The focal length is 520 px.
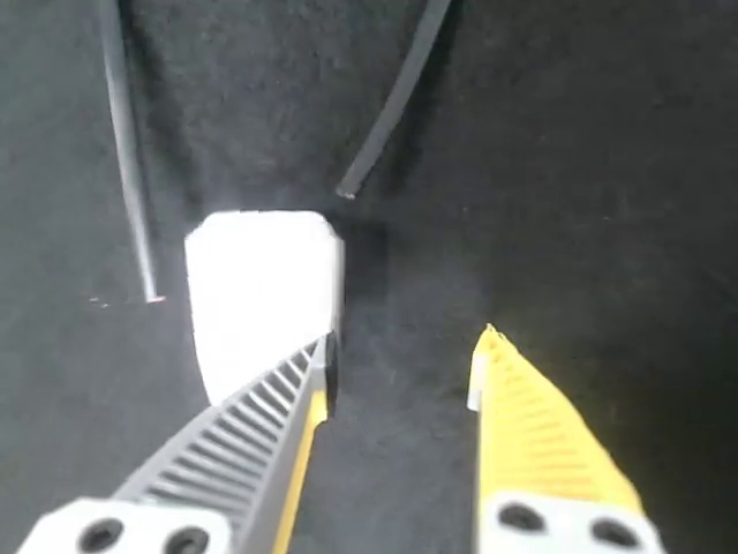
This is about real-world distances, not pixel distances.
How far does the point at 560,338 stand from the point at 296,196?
77 millimetres

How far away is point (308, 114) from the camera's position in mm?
129

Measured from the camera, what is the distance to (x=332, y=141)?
0.425 feet

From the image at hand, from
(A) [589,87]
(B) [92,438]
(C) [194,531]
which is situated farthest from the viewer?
(B) [92,438]

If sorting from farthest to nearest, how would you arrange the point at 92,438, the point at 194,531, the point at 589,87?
the point at 92,438 > the point at 589,87 > the point at 194,531

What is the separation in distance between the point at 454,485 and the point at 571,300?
0.06 metres

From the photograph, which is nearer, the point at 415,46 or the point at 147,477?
the point at 147,477

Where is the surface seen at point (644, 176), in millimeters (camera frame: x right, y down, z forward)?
(67, -22, 123)

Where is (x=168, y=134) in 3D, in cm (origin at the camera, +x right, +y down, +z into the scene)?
(-4.8, -3.5, 13.4)

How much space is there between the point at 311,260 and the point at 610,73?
79 millimetres

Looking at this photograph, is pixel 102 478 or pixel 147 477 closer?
pixel 147 477

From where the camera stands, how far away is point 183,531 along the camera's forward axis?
2.77 inches

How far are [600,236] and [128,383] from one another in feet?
0.45

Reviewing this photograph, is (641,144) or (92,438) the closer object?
(641,144)

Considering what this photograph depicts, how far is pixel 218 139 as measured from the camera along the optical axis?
5.22 inches

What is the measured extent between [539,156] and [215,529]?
0.338 feet

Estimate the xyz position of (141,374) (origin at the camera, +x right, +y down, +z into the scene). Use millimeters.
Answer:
(-63, 30, 154)

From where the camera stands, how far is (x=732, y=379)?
5.25 inches

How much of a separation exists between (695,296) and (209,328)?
0.12m

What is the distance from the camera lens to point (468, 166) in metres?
0.13

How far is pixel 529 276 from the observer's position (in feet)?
0.43

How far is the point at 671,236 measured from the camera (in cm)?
12.6

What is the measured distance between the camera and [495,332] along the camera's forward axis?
13.2 centimetres
